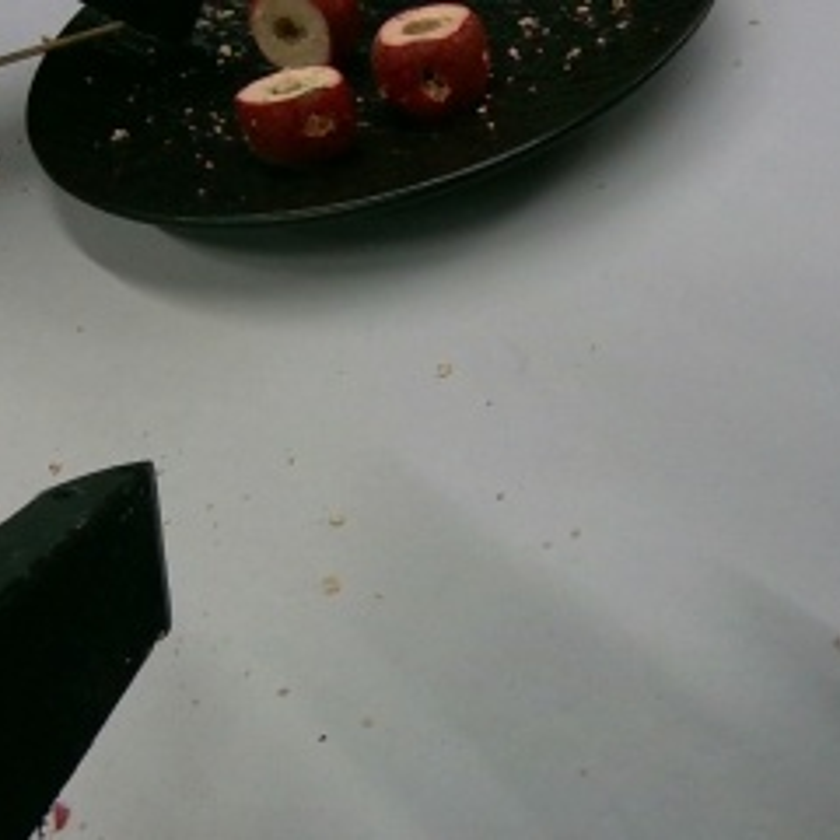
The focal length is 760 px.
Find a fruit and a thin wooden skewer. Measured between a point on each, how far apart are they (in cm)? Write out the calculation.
Fruit: at (432, 54), depth ≈ 18.6 cm
Thin wooden skewer: at (64, 43), depth ≈ 24.0 cm
Offset in the image plane ≈ 12.2 cm
Depth offset = 24.0 − 18.6 = 5.4 cm
Distance = √(offset in the image plane² + depth offset²) = √(12.2² + 5.4²) = 13.3 cm
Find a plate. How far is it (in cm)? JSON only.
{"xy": [131, 131], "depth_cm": 21.5}
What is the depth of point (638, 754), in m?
0.11
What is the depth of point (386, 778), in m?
0.12
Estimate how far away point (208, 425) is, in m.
0.17
